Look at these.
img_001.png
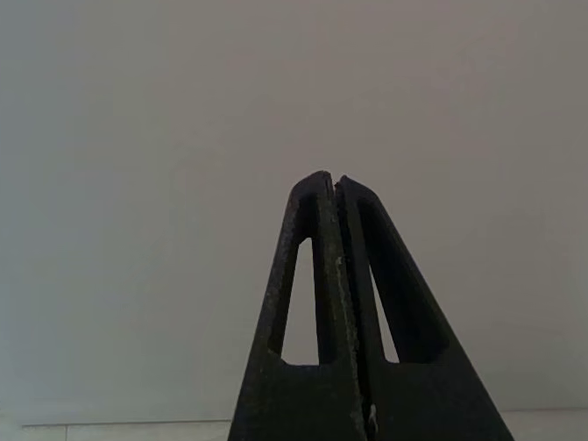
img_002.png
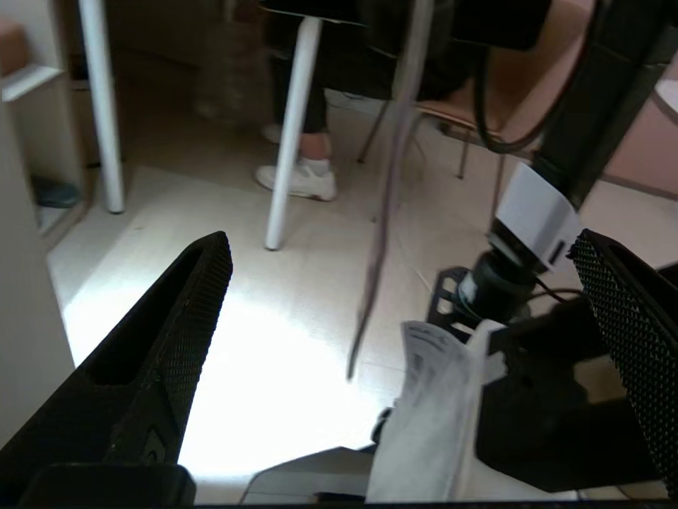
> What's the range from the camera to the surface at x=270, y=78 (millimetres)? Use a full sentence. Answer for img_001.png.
Along the camera's viewing axis, the surface at x=270, y=78 is 504 mm out.
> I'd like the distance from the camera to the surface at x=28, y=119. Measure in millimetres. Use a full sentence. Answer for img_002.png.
The distance between the lens and the surface at x=28, y=119 is 1194 mm.
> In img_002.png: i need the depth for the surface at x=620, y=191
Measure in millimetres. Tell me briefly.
The scene depth at the surface at x=620, y=191 is 2437 mm.
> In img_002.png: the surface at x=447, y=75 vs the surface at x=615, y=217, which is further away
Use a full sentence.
When the surface at x=447, y=75 and the surface at x=615, y=217 are compared by camera distance, the farther is the surface at x=615, y=217.
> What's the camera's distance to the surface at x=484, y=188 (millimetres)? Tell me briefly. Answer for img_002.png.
The surface at x=484, y=188 sits 2097 mm from the camera.
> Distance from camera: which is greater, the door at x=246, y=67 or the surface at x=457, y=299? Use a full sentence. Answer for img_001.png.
Seen from the camera, of the door at x=246, y=67 and the surface at x=457, y=299 the further one is the surface at x=457, y=299.
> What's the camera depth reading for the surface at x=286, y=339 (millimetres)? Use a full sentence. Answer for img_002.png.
The distance between the camera and the surface at x=286, y=339 comes out to 1213 mm.
